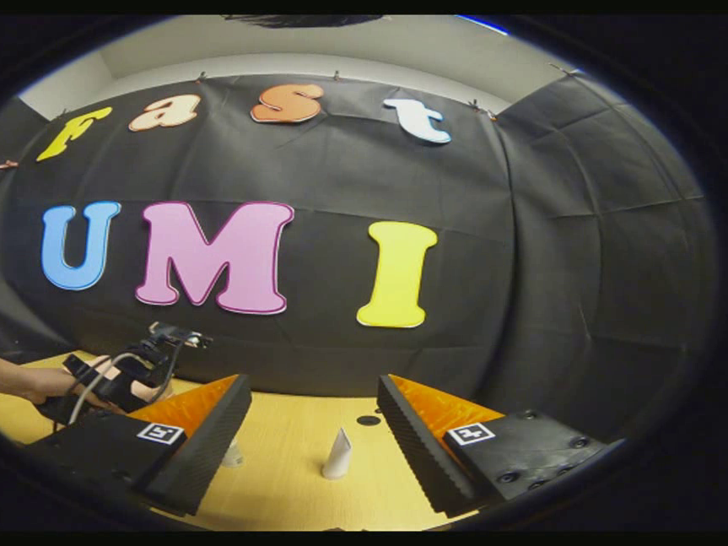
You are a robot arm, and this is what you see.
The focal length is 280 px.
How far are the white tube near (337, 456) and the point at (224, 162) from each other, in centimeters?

72.6 cm

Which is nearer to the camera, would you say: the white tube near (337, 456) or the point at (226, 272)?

the white tube near (337, 456)

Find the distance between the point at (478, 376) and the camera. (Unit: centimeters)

68.6 cm

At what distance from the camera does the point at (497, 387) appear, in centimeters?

65.4 cm

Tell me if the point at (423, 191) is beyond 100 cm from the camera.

no

